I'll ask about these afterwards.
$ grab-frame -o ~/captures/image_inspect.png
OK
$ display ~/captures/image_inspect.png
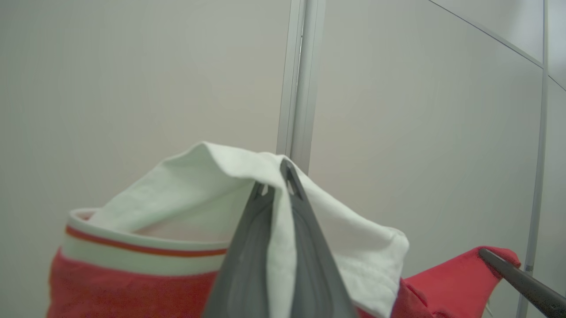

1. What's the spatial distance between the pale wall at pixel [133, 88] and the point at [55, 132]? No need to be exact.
13 cm.
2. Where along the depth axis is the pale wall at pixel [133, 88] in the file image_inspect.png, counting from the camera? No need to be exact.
34 cm.
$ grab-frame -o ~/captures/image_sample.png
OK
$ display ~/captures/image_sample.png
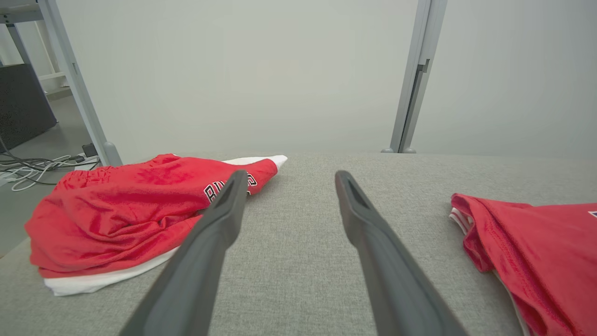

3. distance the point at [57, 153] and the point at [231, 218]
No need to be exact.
174 cm.
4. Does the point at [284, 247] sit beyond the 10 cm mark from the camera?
Yes.
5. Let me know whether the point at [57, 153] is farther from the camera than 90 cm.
Yes.
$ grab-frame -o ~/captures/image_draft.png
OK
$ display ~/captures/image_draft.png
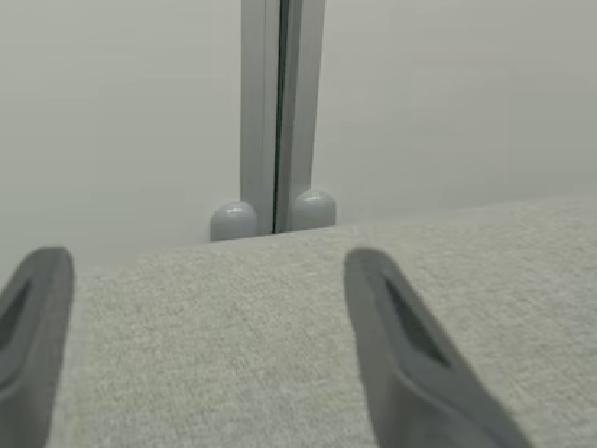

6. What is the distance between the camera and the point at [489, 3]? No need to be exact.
58 cm.
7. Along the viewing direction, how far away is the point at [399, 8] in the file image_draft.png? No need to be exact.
56 cm.
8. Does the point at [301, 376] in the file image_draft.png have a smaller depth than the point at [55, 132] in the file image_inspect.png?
Yes.
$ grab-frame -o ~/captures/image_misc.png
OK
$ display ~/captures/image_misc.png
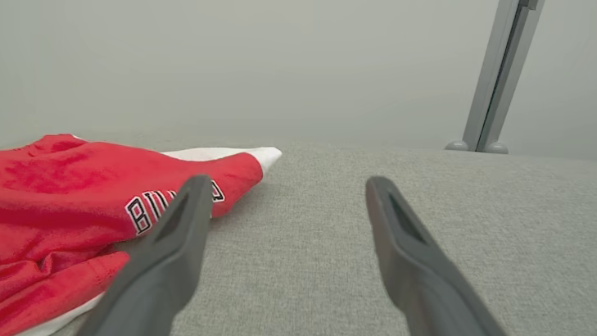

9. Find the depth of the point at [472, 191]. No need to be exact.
34 cm.
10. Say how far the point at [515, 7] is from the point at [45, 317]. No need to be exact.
69 cm.
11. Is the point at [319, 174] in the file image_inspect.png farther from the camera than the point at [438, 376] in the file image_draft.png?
Yes.
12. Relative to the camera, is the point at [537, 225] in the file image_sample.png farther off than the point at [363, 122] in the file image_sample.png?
No.
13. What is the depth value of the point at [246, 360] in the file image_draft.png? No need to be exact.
21 cm.
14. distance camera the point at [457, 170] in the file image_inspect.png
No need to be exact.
60 cm.
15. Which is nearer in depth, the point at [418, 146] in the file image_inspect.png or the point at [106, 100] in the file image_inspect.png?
The point at [106, 100] in the file image_inspect.png.
